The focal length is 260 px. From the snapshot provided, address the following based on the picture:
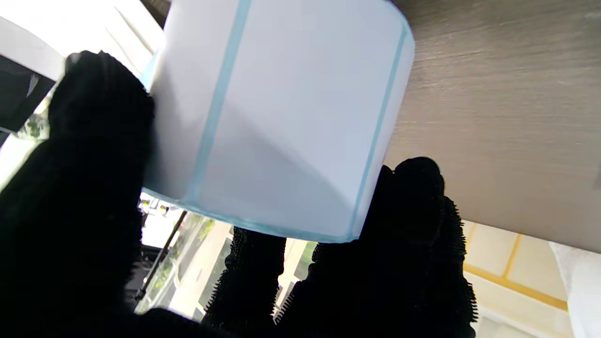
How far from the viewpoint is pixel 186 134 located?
65 mm

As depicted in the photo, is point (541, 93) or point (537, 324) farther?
point (537, 324)

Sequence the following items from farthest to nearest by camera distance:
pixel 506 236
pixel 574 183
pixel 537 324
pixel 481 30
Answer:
pixel 506 236 → pixel 537 324 → pixel 574 183 → pixel 481 30

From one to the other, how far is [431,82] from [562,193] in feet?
0.479

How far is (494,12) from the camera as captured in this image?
0.287ft

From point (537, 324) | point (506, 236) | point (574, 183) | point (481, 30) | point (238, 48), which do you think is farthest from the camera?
point (506, 236)

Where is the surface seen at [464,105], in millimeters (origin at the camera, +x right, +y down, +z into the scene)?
(93, -41, 140)

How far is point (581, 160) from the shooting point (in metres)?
0.141

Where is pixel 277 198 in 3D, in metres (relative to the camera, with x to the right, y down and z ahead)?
(-0.004, 0.005, 0.069)

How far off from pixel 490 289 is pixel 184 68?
0.405 m

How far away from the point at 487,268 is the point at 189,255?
851 millimetres

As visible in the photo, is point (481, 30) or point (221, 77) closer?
point (221, 77)

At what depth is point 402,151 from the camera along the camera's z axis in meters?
0.239

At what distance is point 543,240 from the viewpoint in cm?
30.8

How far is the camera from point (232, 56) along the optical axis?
2.48 inches

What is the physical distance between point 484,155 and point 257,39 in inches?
7.37

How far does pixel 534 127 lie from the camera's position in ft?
0.438

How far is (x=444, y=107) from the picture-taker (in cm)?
14.9

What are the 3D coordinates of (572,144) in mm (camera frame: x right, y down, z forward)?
(147, -18, 133)

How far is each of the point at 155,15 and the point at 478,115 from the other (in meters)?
0.222

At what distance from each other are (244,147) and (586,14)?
11.0cm

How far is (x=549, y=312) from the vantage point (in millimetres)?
276

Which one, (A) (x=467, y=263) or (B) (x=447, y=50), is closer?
(B) (x=447, y=50)
